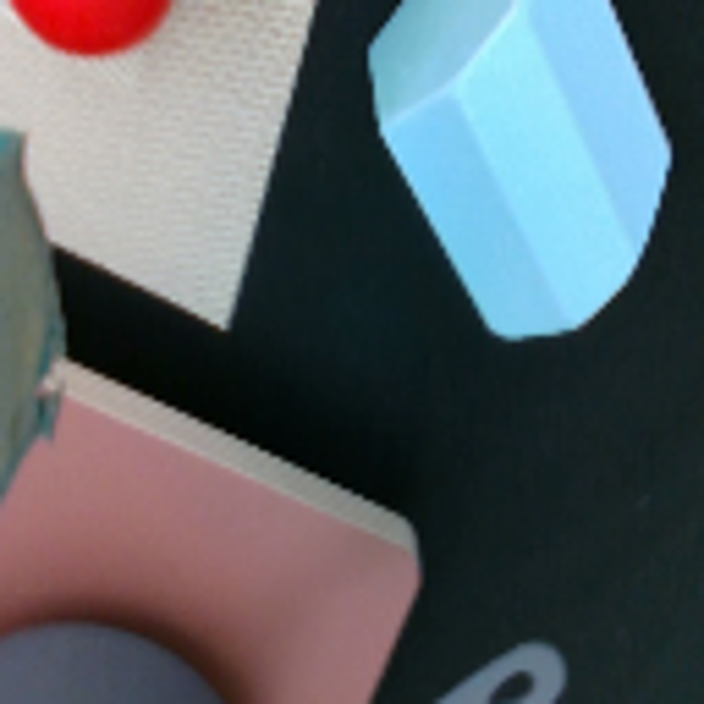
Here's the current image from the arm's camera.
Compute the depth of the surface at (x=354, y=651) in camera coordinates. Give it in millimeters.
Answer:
206
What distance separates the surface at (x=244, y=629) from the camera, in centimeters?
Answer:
20.3
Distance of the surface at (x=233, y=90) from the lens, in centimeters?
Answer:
17.5
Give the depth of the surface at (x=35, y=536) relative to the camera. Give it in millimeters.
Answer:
193
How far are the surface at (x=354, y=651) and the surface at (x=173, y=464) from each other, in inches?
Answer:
2.8
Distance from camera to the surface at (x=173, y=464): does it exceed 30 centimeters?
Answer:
No
